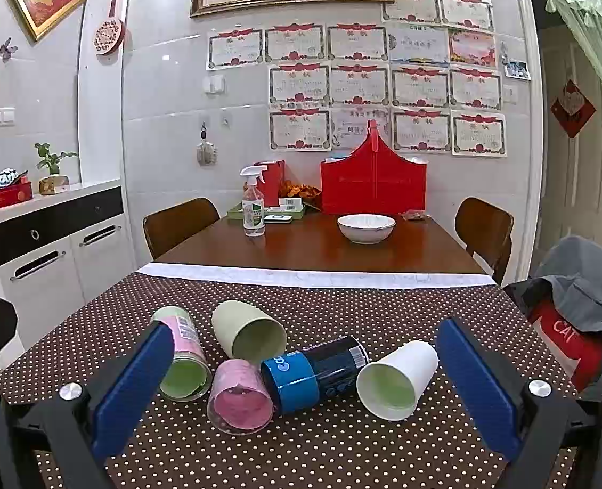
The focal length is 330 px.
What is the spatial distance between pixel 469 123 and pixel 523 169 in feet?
1.201

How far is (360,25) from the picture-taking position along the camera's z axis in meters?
1.216

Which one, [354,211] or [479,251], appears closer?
[479,251]

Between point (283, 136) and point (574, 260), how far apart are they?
1240 mm

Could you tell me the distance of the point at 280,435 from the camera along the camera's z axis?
308 millimetres

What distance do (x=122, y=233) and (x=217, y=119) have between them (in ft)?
2.686

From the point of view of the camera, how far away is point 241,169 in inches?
59.19

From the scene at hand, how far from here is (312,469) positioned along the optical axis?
10.37 inches

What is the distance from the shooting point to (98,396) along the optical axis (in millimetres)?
69

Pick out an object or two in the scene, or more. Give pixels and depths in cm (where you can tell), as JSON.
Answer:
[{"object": "dotted cloth", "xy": [303, 486], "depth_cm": 24.4}, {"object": "bowl", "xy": [366, 226]}, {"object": "pink cup", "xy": [242, 398], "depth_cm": 30.4}]

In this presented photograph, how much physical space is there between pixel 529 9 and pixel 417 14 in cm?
63.2

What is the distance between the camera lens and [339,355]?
0.350 m

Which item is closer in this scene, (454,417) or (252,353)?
(454,417)

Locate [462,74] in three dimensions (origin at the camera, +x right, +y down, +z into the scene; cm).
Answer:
(72.9, -75.9, 121.1)

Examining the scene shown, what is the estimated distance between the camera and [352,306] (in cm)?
58.0

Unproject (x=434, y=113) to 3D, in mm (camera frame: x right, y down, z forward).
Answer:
(593, -576, 1292)

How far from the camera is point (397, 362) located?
12.51 inches
